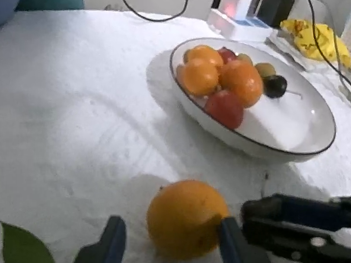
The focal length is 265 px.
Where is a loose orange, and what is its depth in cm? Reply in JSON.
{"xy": [187, 220], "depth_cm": 11.9}
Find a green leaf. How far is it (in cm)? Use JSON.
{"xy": [25, 255], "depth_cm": 11.6}
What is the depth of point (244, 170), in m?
0.198
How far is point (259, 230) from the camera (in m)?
0.139
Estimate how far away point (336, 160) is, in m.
0.239
